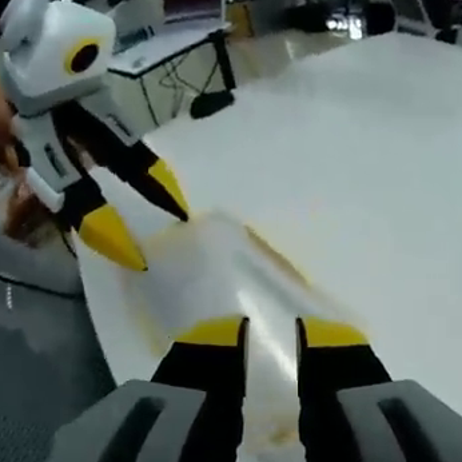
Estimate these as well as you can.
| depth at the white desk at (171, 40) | 60 cm |
